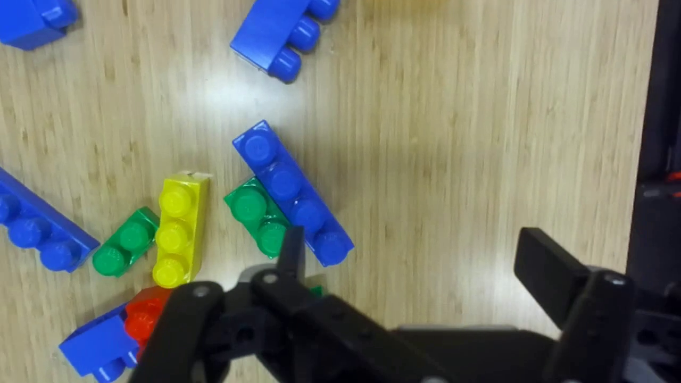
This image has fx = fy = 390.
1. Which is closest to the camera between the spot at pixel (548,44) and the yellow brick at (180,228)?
The yellow brick at (180,228), by the look of it.
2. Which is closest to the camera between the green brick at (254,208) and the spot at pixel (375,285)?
The green brick at (254,208), by the look of it.
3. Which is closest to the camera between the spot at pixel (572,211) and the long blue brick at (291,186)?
The long blue brick at (291,186), by the look of it.
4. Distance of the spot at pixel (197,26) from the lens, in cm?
That's 34.9 centimetres.
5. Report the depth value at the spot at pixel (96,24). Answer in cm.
Approximately 33.9 centimetres.
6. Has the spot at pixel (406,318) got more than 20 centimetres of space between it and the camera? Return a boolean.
True
